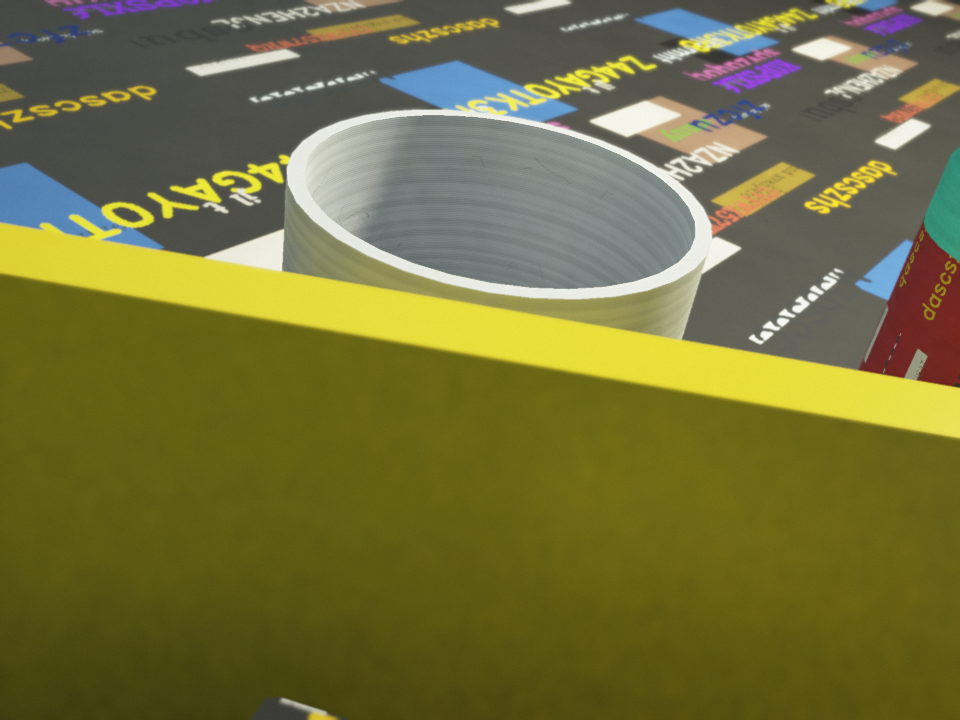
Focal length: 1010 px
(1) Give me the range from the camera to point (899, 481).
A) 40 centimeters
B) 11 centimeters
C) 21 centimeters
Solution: B
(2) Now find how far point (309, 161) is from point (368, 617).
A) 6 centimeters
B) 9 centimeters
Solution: B
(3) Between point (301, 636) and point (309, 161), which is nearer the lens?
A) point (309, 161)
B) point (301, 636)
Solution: B
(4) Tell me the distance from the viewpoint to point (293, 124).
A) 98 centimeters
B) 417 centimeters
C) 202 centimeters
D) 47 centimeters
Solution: D
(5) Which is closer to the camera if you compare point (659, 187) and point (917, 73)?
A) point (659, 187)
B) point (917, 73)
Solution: A
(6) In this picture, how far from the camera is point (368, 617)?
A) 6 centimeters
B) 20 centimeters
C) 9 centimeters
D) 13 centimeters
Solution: D
